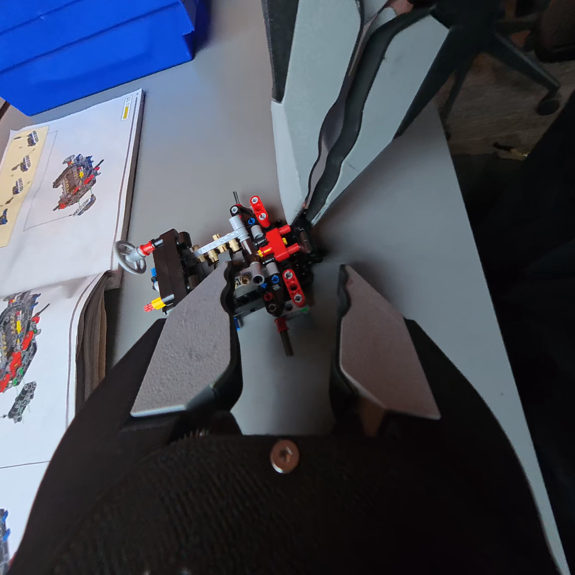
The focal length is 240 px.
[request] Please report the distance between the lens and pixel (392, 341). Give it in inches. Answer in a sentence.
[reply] Seen from the camera, pixel (392, 341) lies at a depth of 3.2 inches.
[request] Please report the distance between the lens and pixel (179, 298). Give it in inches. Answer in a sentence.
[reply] Seen from the camera, pixel (179, 298) lies at a depth of 5.2 inches.
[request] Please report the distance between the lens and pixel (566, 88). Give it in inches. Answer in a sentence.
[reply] Seen from the camera, pixel (566, 88) lies at a depth of 37.4 inches.
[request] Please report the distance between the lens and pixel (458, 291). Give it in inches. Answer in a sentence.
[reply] Seen from the camera, pixel (458, 291) lies at a depth of 5.8 inches.
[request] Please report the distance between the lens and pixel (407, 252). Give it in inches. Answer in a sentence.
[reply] Seen from the camera, pixel (407, 252) lies at a depth of 6.4 inches.
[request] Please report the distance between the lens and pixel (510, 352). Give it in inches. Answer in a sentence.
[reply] Seen from the camera, pixel (510, 352) lies at a depth of 5.4 inches.
